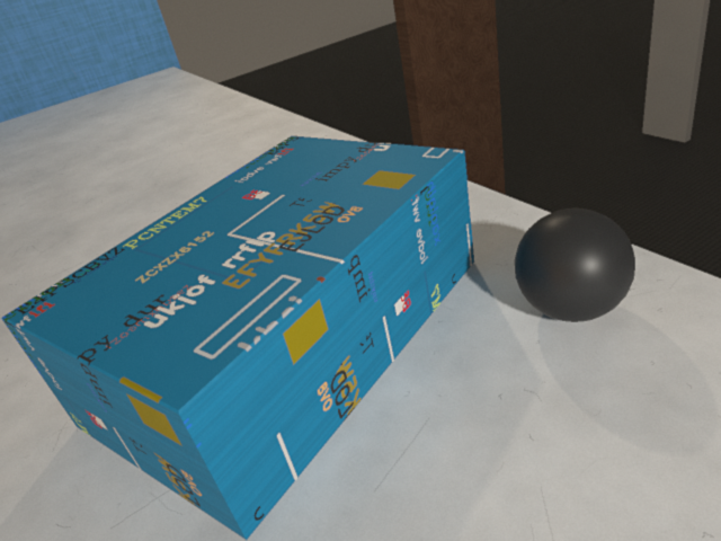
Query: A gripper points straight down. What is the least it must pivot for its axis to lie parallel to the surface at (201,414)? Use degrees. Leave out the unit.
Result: 0
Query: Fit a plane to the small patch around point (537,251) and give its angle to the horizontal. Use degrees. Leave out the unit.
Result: 50
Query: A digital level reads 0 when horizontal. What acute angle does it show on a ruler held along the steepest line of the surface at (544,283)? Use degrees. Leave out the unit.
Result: 77
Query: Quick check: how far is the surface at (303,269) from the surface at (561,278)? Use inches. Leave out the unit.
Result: 4.7
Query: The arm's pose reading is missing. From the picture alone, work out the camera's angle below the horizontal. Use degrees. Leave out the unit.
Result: 33
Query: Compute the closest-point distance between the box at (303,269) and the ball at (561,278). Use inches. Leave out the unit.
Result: 1.5
